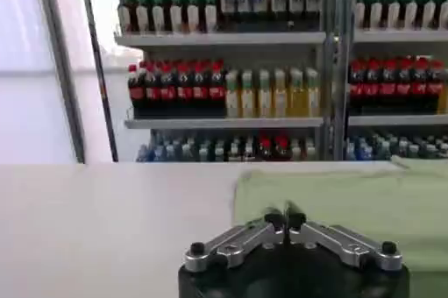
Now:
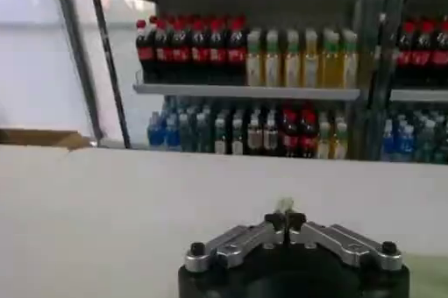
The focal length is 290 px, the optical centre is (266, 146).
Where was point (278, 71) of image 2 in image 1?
[253, 104]
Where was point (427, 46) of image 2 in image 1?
[375, 80]
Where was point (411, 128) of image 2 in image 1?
[370, 148]
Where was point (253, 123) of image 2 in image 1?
[233, 150]
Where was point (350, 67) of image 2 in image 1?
[313, 99]
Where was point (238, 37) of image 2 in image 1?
[217, 77]
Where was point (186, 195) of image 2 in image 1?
[184, 187]
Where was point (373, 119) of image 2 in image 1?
[337, 142]
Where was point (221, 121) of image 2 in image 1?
[204, 150]
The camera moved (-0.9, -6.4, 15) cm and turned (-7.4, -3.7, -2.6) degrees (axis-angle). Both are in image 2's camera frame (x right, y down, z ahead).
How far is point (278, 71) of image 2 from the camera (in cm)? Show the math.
Same point in image 1: (253, 104)
Lens distortion: small
Without the rotation = (253, 104) rotated by (7.4, 3.7, 2.6) degrees = (274, 65)
Parallax in y = 65 - 71 = -6 px, too small to triangulate
Depth ≈ 112.1 cm
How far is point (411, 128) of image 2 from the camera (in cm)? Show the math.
Same point in image 1: (370, 148)
Lens distortion: small
Without the rotation = (370, 148) rotated by (7.4, 3.7, 2.6) degrees = (393, 115)
Parallax in x = 393 - 411 = -18 px
Pixels from centre = 393 - 266 = 127 px
Depth = (focal length * move right - pixels from centre * move ahead) / parallax = (290 * (-0.9) - 127 * 15) / (-18) = (-261 - 1905) / (-18) = -2166 / (-18) = 120.3 cm
